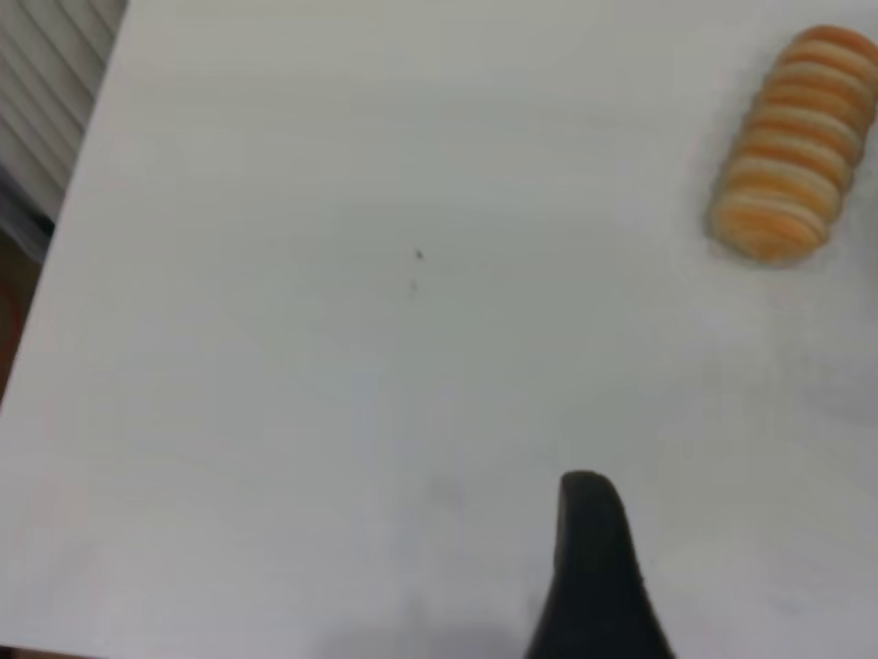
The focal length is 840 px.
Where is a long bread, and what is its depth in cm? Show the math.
Pixel: (793, 143)
Opposite edges: (753, 260), (844, 29)
Apparent size = √((844 - 753)² + (260 - 29)²) = 248 px
Physical size ≈ 14.5 cm
Depth = focal length · physical size / apparent size = 840 · 14.5 / 248 = 49.1 cm
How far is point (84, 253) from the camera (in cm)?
49.9
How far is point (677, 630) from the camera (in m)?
0.406
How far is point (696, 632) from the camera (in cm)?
40.5
